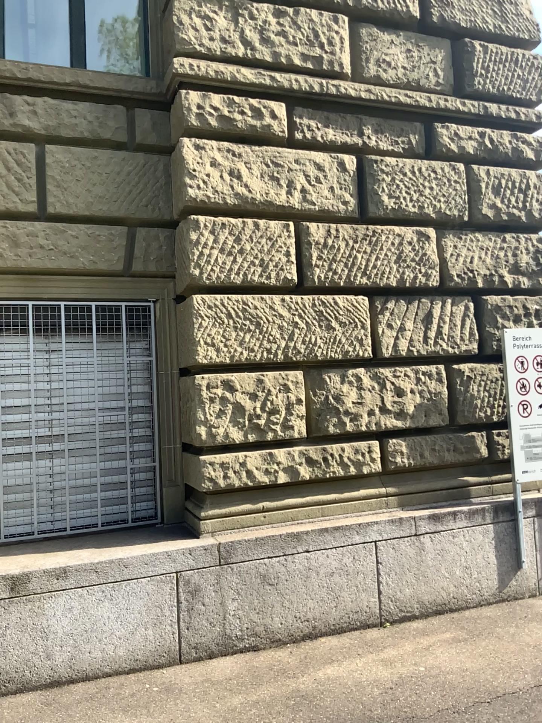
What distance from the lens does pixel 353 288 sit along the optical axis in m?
4.16

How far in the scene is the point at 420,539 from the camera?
403 centimetres

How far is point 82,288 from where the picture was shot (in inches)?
156

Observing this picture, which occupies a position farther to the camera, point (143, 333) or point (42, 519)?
point (143, 333)

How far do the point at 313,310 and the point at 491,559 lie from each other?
2142 mm

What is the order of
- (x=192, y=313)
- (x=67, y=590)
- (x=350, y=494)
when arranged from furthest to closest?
1. (x=350, y=494)
2. (x=192, y=313)
3. (x=67, y=590)

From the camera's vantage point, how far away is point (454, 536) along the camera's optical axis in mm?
4129

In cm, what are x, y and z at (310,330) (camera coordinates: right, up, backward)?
(27, 15, -402)

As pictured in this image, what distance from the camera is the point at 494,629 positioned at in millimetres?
3730

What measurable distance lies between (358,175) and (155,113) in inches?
58.5

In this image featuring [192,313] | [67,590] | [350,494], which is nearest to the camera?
[67,590]

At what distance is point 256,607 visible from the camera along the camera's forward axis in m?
3.60

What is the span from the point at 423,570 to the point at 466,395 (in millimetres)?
1285

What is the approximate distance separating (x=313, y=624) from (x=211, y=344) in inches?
72.4

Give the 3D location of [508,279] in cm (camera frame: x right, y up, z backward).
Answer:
(183, 57, -462)

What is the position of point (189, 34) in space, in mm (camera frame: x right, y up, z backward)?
(-525, 2080, -3914)

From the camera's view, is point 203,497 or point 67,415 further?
point 67,415

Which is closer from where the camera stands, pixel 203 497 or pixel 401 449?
pixel 203 497

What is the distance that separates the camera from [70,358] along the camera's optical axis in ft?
13.3

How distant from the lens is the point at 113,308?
4.14 metres

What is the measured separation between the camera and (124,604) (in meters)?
3.33

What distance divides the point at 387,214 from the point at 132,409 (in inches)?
90.0

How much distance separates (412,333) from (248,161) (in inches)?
65.2
